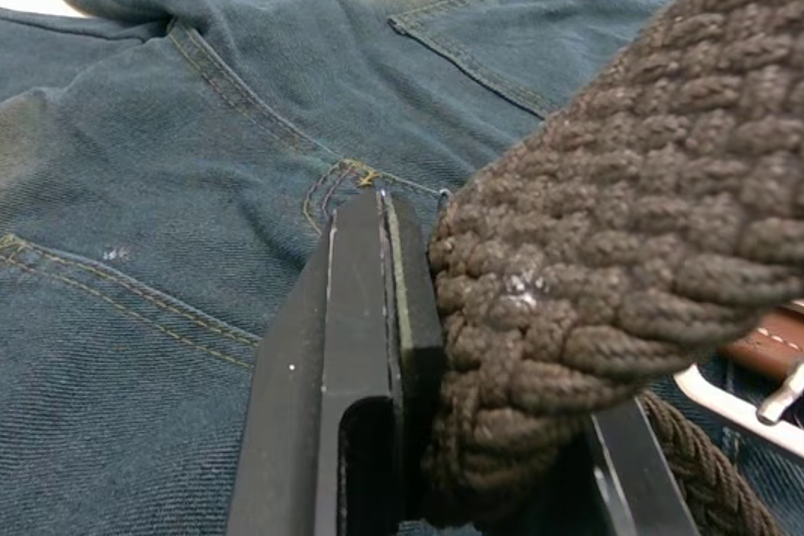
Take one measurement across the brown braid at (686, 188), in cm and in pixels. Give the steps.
Physical size ≈ 2.9 cm
Edges: (589, 83), (791, 300)
Size in pixels = sqrt((791 - 589)^2 + (300 - 83)^2) = 296 px
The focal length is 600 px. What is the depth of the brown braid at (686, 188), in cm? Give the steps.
Distance from the camera = focal length * physical size / size in pixels = 600 * 2.9 / 296 = 5.9 cm
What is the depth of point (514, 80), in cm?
27.0
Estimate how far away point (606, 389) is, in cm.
5.2
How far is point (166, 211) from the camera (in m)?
0.195
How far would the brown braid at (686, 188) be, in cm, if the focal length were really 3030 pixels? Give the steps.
Distance from the camera = focal length * physical size / size in pixels = 3030 * 2.9 / 296 = 29.7 cm
